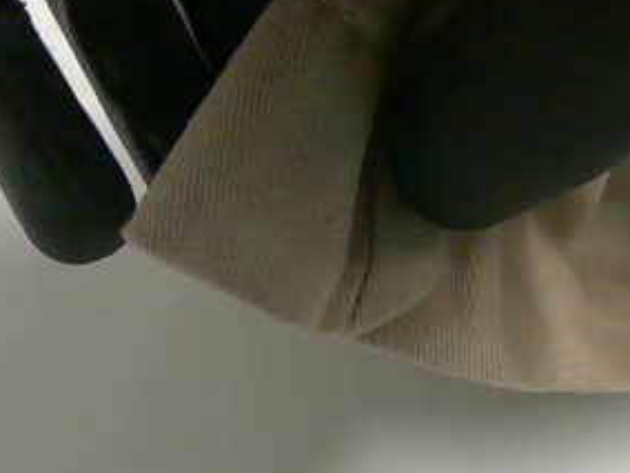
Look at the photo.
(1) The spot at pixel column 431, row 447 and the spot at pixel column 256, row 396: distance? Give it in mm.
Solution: Around 32 millimetres.
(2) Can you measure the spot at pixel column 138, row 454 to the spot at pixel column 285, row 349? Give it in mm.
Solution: Looks like 32 millimetres.
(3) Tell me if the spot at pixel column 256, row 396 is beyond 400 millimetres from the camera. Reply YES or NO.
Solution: NO
